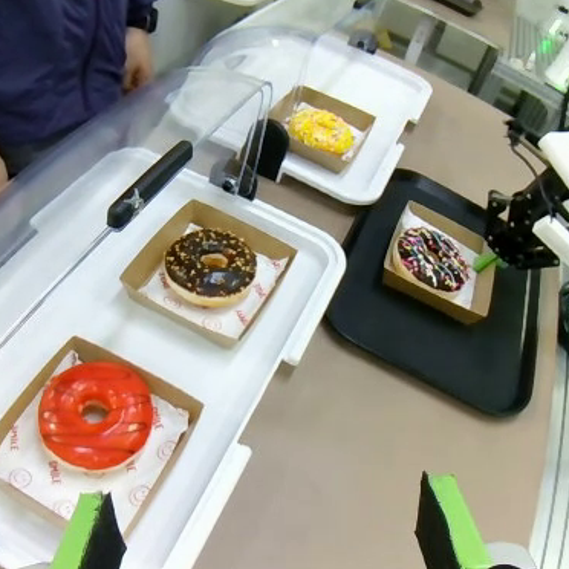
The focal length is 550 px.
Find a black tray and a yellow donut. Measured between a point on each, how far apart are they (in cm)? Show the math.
Black tray: pixel (484, 361), depth ≈ 58.5 cm
Yellow donut: pixel (317, 127), depth ≈ 71.3 cm
Difference in the image plane ≈ 36.2 cm
Depth difference = 71.3 - 58.5 = 12.8 cm
Total distance = √(difference in the image plane² + depth difference²) = √(36.2² + 12.8²) = 38.4 cm
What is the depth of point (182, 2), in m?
1.116
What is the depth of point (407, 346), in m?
0.574
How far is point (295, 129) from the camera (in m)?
0.711
